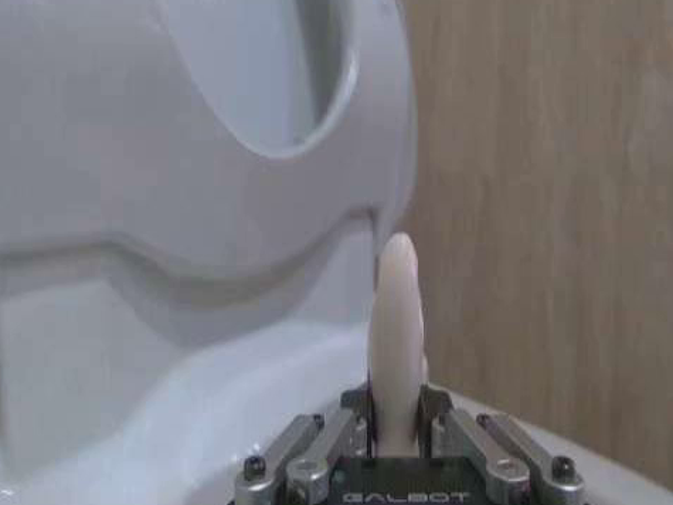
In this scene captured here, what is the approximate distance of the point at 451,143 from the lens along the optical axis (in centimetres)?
76.2

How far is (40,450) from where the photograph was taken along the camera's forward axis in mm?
257

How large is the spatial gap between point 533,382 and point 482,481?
642 millimetres

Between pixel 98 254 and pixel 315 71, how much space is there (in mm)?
227

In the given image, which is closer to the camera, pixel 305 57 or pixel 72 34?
pixel 72 34

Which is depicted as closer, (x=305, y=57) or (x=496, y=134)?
(x=305, y=57)

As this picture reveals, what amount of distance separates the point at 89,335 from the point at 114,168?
75 mm

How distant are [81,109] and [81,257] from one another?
62mm

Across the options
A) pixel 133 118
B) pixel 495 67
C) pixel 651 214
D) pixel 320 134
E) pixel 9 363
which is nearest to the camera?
pixel 9 363

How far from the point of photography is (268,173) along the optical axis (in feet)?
1.181

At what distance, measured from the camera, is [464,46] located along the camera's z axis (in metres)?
0.738

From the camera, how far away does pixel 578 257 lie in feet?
2.139

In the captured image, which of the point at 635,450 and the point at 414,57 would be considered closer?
the point at 635,450

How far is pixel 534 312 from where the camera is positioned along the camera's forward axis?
0.697 m

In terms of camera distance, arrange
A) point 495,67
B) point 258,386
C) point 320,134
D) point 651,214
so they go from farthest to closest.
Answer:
point 495,67, point 651,214, point 320,134, point 258,386

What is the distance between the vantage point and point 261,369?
1.215 feet

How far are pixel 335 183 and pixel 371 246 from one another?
0.076 meters

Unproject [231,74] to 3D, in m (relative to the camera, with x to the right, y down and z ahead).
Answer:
(-0.088, -0.112, 0.402)

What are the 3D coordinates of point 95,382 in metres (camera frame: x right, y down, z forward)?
(-0.142, 0.058, 0.285)

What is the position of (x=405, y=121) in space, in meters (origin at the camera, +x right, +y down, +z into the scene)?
(0.072, -0.102, 0.477)

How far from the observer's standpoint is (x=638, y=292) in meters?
0.607

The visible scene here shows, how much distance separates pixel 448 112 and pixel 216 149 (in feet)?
1.752

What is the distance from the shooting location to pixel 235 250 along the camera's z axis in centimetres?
35.0
